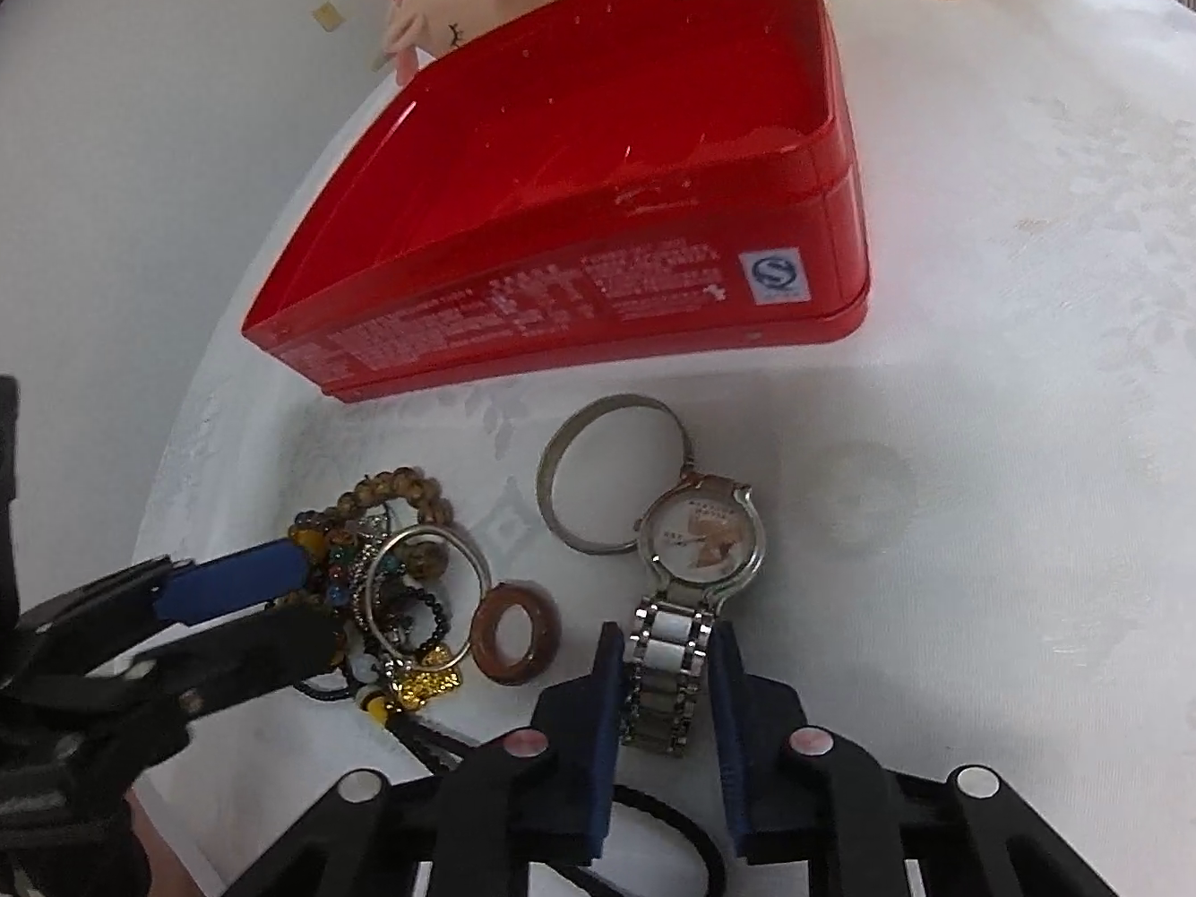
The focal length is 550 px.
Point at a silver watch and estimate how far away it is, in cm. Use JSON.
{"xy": [702, 535], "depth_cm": 12.4}
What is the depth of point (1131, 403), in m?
0.108
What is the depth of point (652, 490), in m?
0.154
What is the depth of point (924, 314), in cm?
14.1
